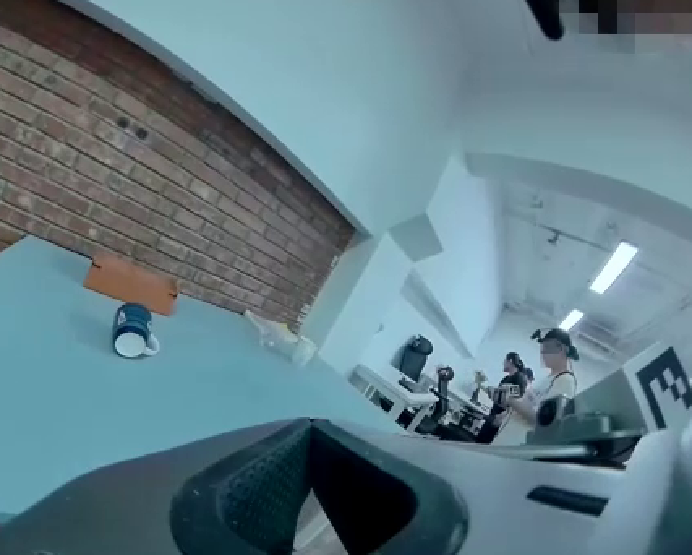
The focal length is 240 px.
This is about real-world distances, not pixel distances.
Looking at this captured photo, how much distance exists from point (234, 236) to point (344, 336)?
30.01 inches

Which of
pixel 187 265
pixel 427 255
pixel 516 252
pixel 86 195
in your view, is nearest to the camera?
pixel 86 195

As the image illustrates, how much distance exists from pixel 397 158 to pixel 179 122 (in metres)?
1.00

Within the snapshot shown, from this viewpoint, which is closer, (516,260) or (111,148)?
(111,148)

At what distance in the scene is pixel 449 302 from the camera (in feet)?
7.99

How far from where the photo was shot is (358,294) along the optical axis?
1.26 meters

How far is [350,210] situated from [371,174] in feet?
0.68

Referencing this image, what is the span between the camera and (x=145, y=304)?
1.661 ft

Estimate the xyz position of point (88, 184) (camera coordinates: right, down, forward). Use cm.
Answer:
(-74.6, -31.1, 47.0)

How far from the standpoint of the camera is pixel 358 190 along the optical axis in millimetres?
1109

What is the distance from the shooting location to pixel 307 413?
1.779 ft

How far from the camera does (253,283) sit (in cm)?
101.8

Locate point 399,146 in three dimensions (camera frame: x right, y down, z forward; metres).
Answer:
(0.288, -0.671, 1.213)

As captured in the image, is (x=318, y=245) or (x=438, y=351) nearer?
(x=318, y=245)

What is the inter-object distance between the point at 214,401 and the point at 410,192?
1.24m

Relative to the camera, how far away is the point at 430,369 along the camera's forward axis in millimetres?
3334

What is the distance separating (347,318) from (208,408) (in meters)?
0.94

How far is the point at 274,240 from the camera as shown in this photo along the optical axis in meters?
1.03

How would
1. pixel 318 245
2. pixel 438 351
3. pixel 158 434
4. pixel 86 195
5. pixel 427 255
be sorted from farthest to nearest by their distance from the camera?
pixel 438 351 → pixel 427 255 → pixel 318 245 → pixel 86 195 → pixel 158 434

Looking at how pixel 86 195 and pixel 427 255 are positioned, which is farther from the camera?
pixel 427 255

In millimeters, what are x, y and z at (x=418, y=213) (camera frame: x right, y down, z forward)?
(354, -310, 1181)

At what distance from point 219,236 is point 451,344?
3.77 metres

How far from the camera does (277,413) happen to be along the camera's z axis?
18.62 inches
